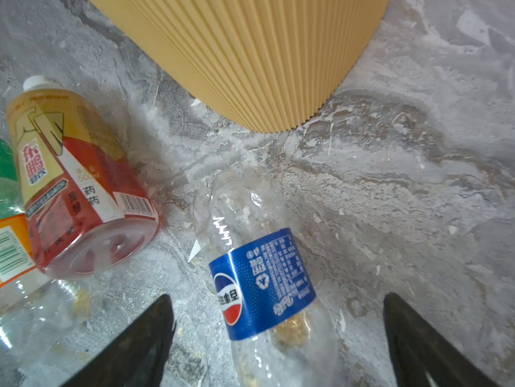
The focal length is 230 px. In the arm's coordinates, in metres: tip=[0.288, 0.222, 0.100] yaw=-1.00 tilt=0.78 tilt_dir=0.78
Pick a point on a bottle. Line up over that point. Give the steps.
Bottle: at (276, 314)
Spot straight below the gripper: (287, 291)
Gap right in the picture ≈ -0.005 m
Gap up in the picture ≈ -0.010 m
Picture right, in the arm's axes = (cos(yaw), sin(yaw)) = (cos(-1.00), sin(-1.00)) = (0.540, -0.841)
Picture up, in the arm's axes = (-sin(yaw), cos(yaw)) = (0.841, 0.540)
Move = gap right * picture right + gap up * picture up = -0.005 * (0.540, -0.841) + (-0.010) * (0.841, 0.540) = (-0.011, -0.001) m
Target = tip + move = (0.288, 0.222) + (-0.011, -0.001) = (0.277, 0.221) m
Distance to move = sqrt((-0.011)^2 + (-0.001)^2) = 0.011 m
Lined up to begin with (within 0.02 m)? 0.011 < 0.02, so yes
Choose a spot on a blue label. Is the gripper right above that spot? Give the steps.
Blue label: at (262, 279)
Spot straight below the gripper: (287, 291)
Gap right in the picture ≈ -0.013 m
Gap up in the picture ≈ 0.006 m
Picture right, in the arm's axes = (cos(yaw), sin(yaw)) = (cos(-1.00), sin(-1.00)) = (0.540, -0.841)
Picture up, in the arm's axes = (-sin(yaw), cos(yaw)) = (0.841, 0.540)
Move = gap right * picture right + gap up * picture up = -0.013 * (0.540, -0.841) + 0.006 * (0.841, 0.540) = (-0.002, 0.014) m
Target = tip + move = (0.288, 0.222) + (-0.002, 0.014) = (0.286, 0.236) m
Distance to move = sqrt((-0.002)^2 + 0.014^2) = 0.014 m
Lined up (within 0.02 m)? 0.014 < 0.02, so yes
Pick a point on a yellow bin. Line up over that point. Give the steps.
Yellow bin: at (259, 36)
Spot straight below the gripper: (287, 291)
Gap right in the picture ≈ -0.001 m
Gap up in the picture ≈ 0.104 m
Picture right, in the arm's axes = (cos(yaw), sin(yaw)) = (cos(-1.00), sin(-1.00)) = (0.540, -0.841)
Picture up, in the arm's axes = (-sin(yaw), cos(yaw)) = (0.841, 0.540)
Move = gap right * picture right + gap up * picture up = -0.001 * (0.540, -0.841) + 0.104 * (0.841, 0.540) = (0.087, 0.057) m
Target = tip + move = (0.288, 0.222) + (0.087, 0.057) = (0.375, 0.279) m
Distance to move = sqrt(0.087^2 + 0.057^2) = 0.104 m
Lined up to begin with (within 0.02 m)? 0.104 >= 0.02, so no
